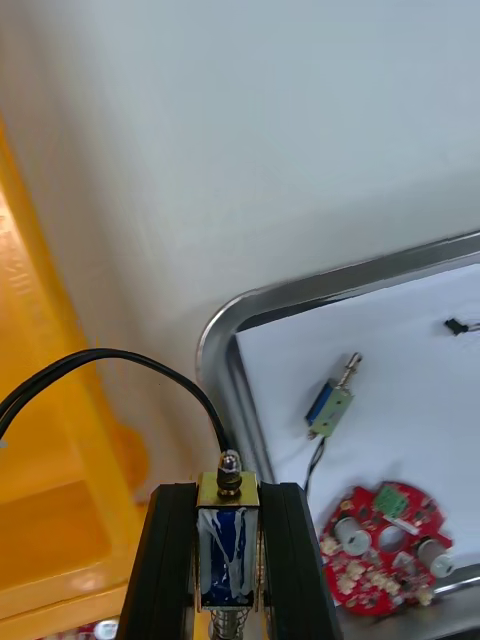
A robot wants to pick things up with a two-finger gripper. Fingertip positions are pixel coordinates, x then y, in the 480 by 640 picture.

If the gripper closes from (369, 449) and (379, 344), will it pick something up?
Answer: No

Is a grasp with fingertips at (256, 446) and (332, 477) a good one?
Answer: No

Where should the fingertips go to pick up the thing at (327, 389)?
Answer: [[306, 381], [356, 407]]

